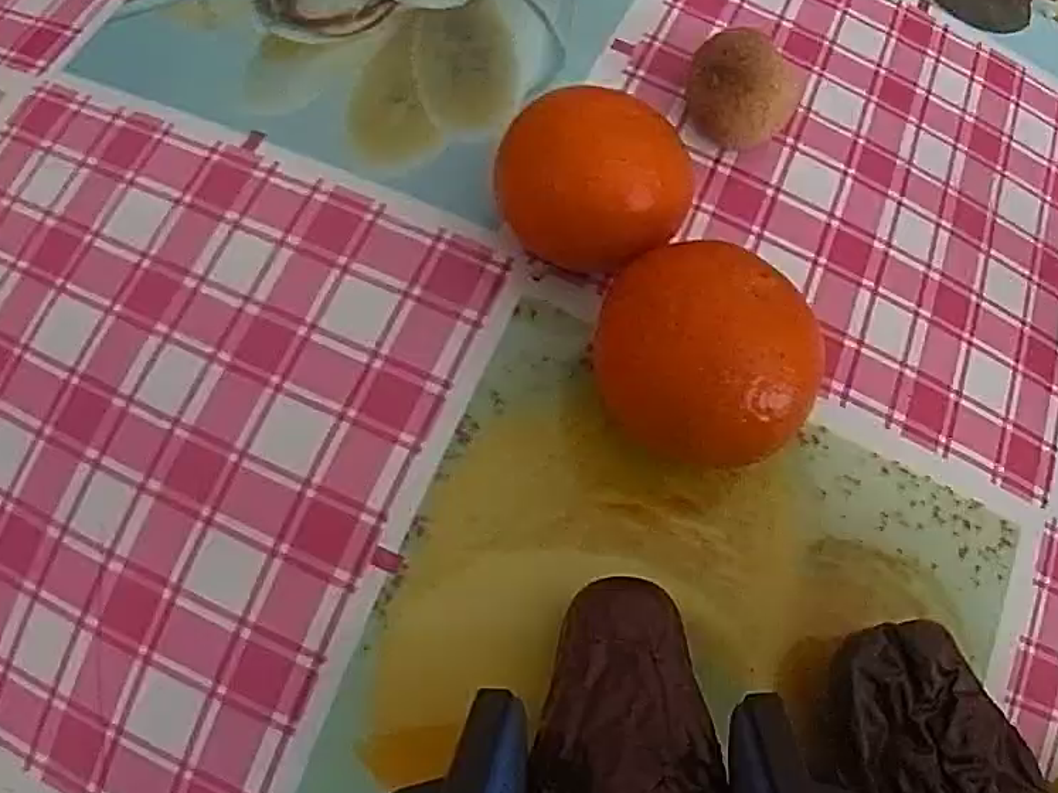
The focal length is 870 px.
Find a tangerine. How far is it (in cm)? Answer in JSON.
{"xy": [708, 349], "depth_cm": 13.3}
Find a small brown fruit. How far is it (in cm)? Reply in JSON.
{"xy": [740, 80], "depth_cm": 16.1}
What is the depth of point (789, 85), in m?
0.165
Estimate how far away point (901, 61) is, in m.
0.196
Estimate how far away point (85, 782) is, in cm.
12.2
